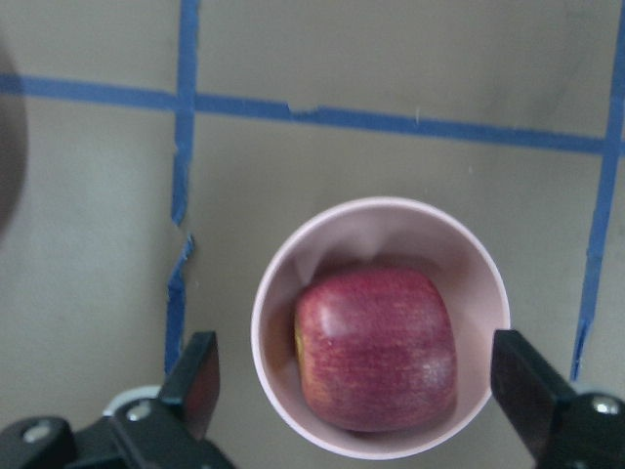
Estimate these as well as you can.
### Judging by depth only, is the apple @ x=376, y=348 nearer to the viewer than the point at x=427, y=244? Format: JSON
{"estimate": true}

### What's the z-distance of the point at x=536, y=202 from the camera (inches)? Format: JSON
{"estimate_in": 10.5}

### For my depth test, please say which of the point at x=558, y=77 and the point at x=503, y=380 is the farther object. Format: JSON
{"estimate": "point at x=558, y=77"}

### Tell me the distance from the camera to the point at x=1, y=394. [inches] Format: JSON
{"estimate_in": 9.9}

